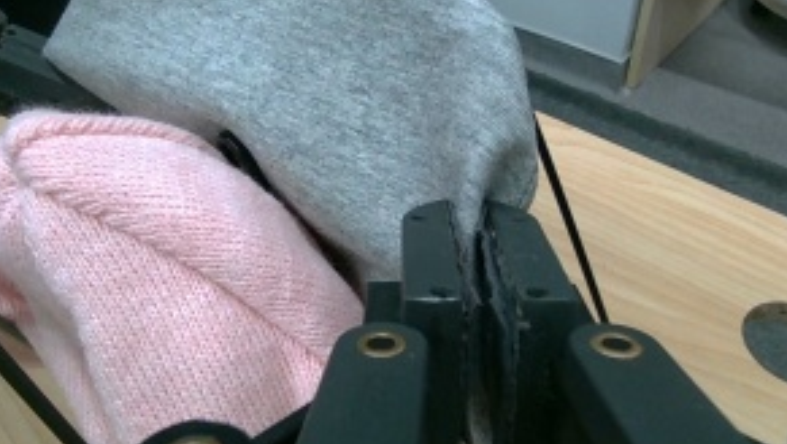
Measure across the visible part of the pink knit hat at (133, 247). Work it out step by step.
Physical size: about 5.9 cm
Edge pixels: (54, 374), (201, 141)
Size in the image = sqrt((201 - 54)^2 + (374 - 141)^2) = 275 px
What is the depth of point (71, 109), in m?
0.184
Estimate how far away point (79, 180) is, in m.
0.107
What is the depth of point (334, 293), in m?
0.105
